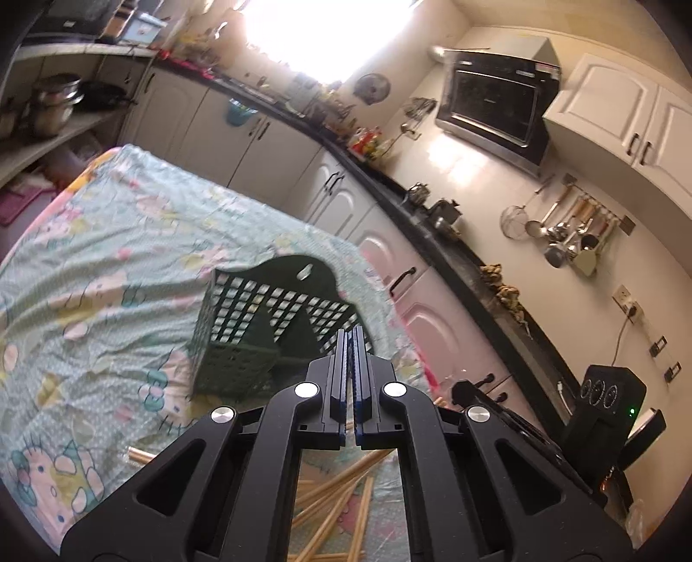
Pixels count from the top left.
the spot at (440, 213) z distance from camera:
49.5 inches
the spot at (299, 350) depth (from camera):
10.4 inches
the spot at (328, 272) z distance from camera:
10.8 inches
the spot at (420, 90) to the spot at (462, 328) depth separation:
49.0 inches
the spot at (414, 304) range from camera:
29.8 inches
